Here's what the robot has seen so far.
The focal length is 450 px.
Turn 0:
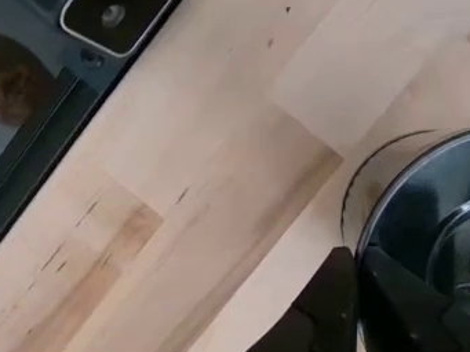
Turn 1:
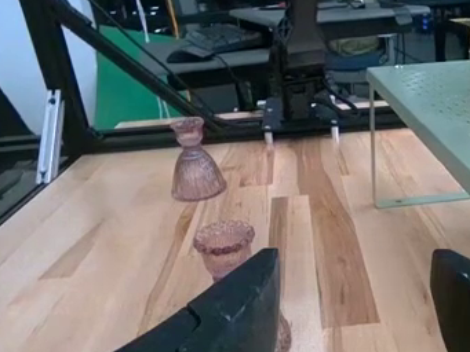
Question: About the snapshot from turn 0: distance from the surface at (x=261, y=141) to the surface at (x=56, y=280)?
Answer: 3.7 inches

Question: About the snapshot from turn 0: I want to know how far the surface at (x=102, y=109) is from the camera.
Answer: 6.5 inches

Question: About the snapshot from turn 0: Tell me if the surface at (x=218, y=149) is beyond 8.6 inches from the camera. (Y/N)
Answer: N

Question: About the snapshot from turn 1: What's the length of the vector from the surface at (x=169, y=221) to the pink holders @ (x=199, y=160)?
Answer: 3.3 inches

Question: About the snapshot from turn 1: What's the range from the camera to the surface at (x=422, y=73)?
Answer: 14.4 inches

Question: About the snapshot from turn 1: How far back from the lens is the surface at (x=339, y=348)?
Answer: 11.8 inches

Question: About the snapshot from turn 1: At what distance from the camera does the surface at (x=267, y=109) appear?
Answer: 30.8 inches

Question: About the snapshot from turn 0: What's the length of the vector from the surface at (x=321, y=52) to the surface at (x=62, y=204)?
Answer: 4.2 inches

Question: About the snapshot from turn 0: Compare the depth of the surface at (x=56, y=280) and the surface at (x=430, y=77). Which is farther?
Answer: the surface at (x=56, y=280)

